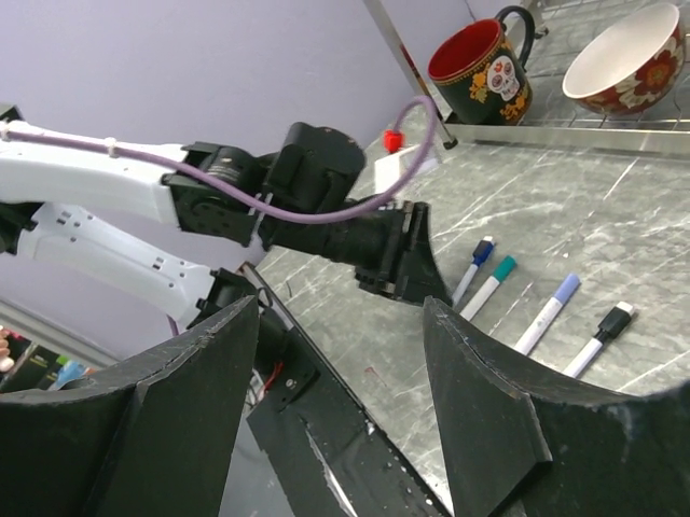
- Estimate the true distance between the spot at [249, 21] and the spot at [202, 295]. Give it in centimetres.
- 49.8 cm.
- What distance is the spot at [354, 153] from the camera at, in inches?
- 14.0 in.
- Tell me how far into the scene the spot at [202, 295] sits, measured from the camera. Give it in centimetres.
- 50.0 cm.
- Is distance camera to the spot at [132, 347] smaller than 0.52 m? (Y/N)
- N.
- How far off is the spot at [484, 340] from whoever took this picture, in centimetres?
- 10.1 cm.
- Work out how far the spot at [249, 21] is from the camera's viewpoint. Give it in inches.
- 28.2 in.
